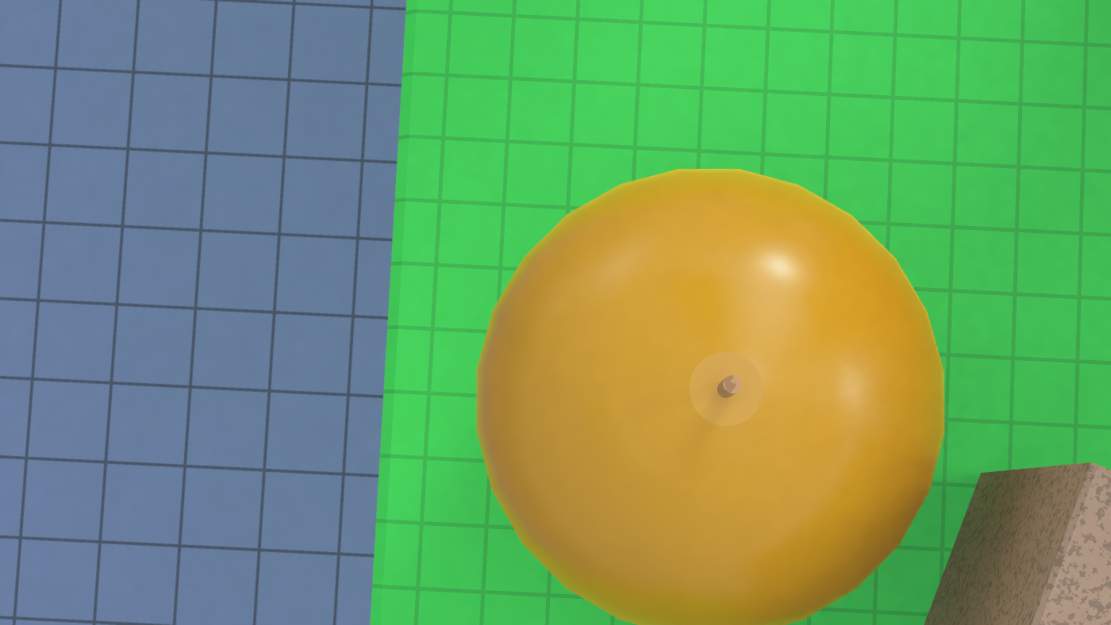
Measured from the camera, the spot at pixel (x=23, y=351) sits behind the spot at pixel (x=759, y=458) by 78.6 centimeters.
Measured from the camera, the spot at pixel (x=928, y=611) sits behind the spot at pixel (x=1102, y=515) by 7.2 centimeters.
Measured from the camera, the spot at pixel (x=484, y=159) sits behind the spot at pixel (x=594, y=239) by 5.7 centimeters.
